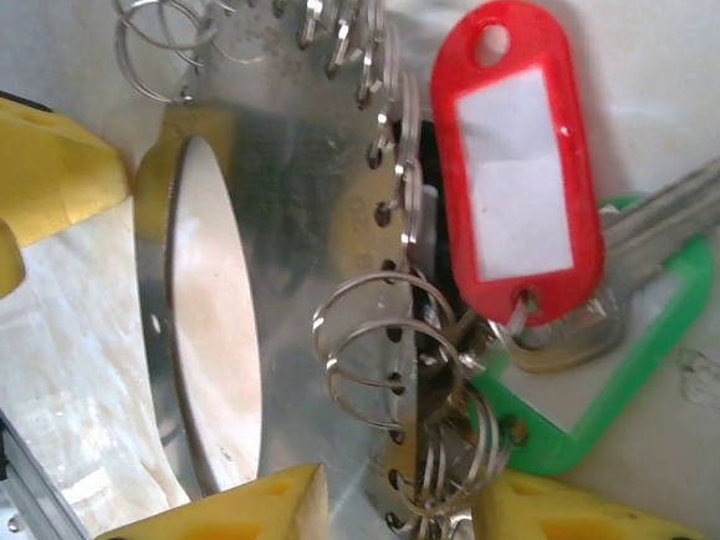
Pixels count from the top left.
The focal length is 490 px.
Euclidean distance, fingertips → the silver key located at (703,198)? Right now, the silver key located at (703,198) is 2.7 inches from the gripper tips.
